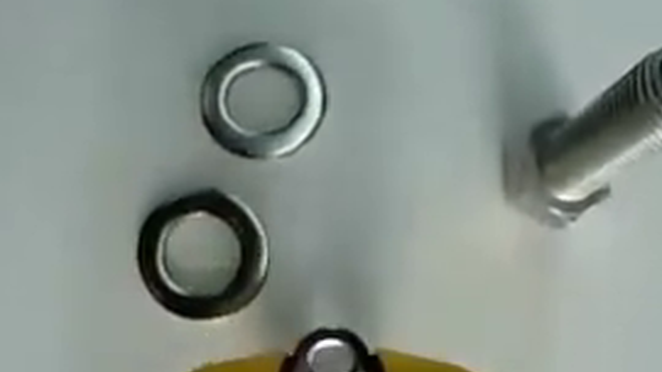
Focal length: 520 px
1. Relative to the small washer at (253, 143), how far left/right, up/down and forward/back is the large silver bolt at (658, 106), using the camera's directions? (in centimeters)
right: 8.2, then up: 0.8, then back: 6.1
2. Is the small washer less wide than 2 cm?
no
